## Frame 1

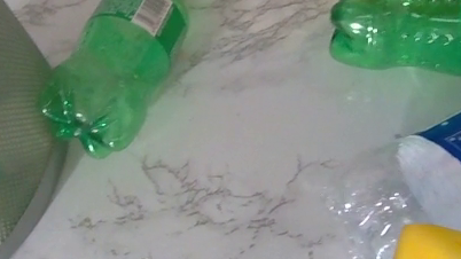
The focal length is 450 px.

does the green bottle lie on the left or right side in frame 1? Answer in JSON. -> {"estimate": "left"}
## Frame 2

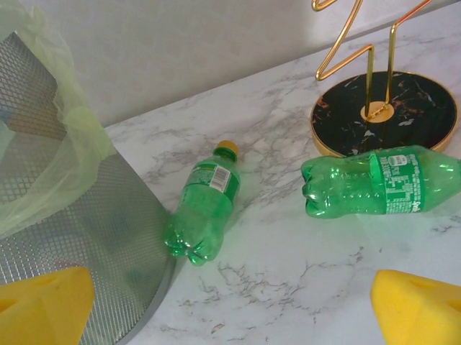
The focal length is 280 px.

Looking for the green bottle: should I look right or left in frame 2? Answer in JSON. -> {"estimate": "right"}
